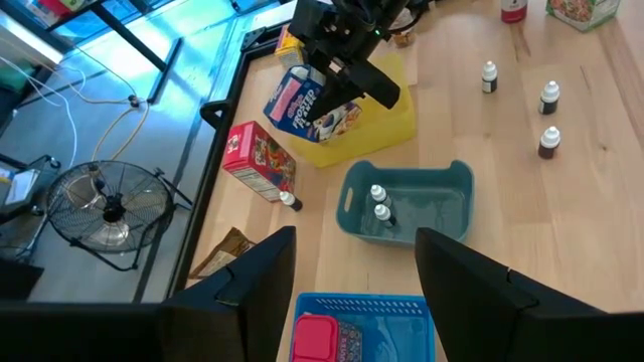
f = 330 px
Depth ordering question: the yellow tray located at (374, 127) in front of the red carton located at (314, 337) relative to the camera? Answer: No
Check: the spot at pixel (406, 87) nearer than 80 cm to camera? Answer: Yes
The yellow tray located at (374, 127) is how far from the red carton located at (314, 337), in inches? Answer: 10.9 in
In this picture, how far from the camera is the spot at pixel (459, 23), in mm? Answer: 543 mm
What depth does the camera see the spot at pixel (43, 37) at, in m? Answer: 3.612 m
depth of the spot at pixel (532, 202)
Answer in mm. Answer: 371 mm
